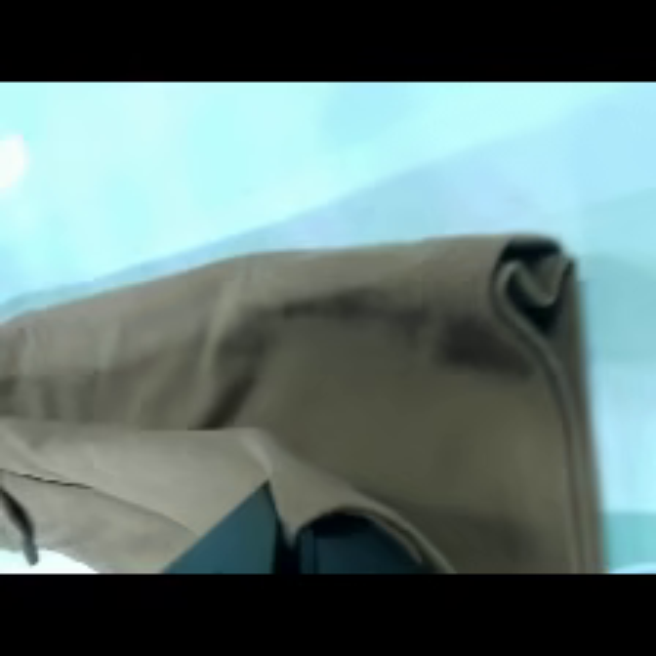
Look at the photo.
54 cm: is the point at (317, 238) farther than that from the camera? No.
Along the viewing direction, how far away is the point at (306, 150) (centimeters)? 25.1
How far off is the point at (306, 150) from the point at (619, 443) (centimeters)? 14.7
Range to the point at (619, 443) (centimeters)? 18.8
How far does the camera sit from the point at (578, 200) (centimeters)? 18.2
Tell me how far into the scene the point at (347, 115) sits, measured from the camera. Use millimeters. 234
